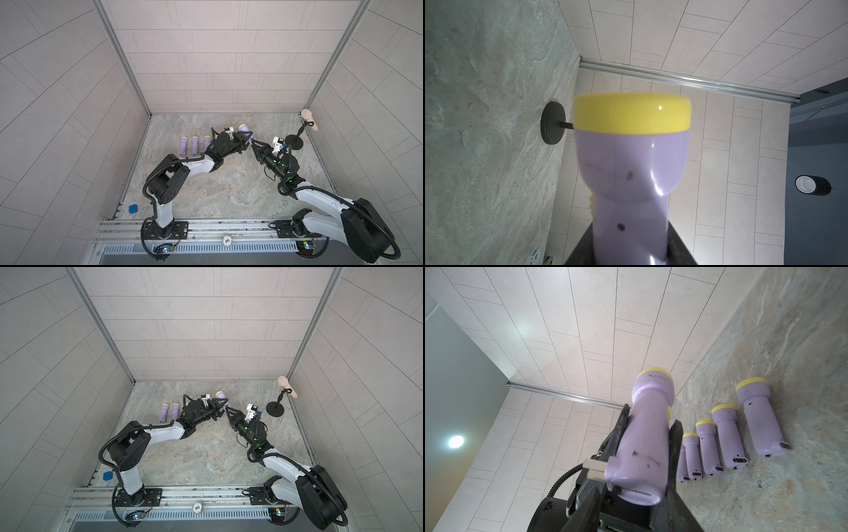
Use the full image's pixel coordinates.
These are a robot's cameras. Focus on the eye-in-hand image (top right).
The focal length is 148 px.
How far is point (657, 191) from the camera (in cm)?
6.3
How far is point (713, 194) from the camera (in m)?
0.608
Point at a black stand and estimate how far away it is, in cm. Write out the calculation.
Pixel: (552, 123)
Endpoints: (544, 107), (561, 138)
Size in pixels = √((561 - 544)² + (138 - 107)²) = 35 px
True size ≈ 10.1 cm
Depth = focal length · true size / size in pixels = 148 · 10.1 / 35 = 42.7 cm
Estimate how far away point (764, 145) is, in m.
0.642
